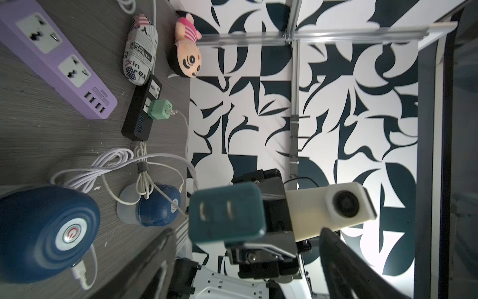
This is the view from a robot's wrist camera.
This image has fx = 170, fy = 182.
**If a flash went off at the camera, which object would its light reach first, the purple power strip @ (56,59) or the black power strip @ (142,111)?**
the purple power strip

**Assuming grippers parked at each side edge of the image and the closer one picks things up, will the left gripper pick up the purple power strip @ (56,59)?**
yes

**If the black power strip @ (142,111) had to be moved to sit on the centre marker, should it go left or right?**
right

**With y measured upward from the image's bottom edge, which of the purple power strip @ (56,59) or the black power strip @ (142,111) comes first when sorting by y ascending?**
the black power strip

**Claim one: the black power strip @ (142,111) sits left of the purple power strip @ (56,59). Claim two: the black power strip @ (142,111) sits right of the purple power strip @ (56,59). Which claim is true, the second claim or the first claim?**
the second claim

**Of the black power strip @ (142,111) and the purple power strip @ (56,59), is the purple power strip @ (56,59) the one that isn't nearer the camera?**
no

